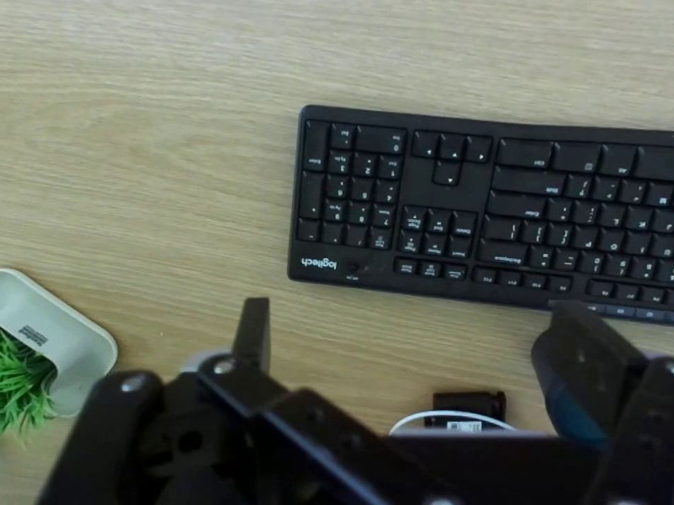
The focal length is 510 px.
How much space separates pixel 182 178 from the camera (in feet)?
1.394

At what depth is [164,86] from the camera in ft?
1.318

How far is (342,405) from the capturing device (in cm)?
48.6

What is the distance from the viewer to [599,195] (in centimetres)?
38.8

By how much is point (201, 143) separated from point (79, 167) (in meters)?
0.109

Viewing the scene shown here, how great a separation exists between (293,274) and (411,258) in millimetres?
98

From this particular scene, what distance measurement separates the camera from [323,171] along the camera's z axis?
397 millimetres

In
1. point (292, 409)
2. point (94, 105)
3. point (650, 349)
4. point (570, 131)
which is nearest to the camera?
point (292, 409)

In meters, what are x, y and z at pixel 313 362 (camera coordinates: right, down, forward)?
(-0.022, 0.102, 0.473)

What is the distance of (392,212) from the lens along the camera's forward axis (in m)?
0.401

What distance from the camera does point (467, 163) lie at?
38.7 cm

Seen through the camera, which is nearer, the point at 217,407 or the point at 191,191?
the point at 217,407

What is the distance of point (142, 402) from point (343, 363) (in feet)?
1.253

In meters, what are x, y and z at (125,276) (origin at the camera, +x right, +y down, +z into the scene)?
(-0.191, 0.022, 0.458)

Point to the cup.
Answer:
(570, 416)

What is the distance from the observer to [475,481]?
85mm

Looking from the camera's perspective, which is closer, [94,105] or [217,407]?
[217,407]

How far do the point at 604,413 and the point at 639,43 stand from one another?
1.105 feet
